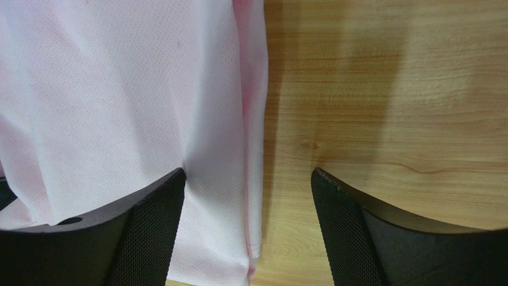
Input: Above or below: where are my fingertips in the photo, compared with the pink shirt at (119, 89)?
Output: below
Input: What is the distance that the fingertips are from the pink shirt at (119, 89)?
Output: ~8.8 cm
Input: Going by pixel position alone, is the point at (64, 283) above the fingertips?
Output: no
